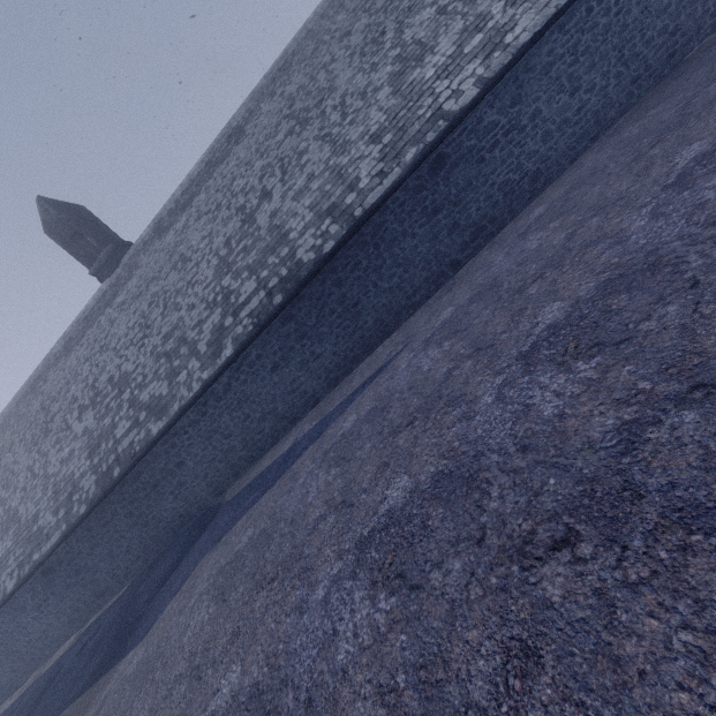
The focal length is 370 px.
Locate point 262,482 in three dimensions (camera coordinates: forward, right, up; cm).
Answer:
(1000, -258, -336)

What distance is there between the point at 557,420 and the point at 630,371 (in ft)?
2.64

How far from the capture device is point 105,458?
12.6 m

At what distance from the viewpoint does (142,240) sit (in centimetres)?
1577

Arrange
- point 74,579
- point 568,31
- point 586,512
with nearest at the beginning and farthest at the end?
point 586,512 → point 568,31 → point 74,579

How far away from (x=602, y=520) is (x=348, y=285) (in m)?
8.38

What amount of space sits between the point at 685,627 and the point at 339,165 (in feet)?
36.6

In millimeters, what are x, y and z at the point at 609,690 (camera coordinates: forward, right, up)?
(2124, 1447, -1909)

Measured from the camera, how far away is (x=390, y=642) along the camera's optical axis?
11.3 ft

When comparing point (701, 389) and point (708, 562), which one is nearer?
point (708, 562)

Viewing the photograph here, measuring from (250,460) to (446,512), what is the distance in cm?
924

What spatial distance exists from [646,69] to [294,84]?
10407 millimetres

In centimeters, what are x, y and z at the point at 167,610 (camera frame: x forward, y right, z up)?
(850, -437, -580)

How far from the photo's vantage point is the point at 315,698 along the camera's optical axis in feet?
12.0

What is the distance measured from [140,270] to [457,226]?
43.2 ft

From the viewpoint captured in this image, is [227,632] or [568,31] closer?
[227,632]

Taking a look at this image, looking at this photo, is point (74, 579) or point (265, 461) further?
point (74, 579)

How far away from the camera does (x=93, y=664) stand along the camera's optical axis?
32.1ft

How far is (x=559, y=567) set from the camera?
2791 mm

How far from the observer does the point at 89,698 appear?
8310 mm

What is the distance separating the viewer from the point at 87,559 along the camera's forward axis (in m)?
13.2

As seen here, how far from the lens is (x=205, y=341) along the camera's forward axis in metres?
11.5

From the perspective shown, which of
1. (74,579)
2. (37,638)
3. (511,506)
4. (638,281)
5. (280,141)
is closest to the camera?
(511,506)
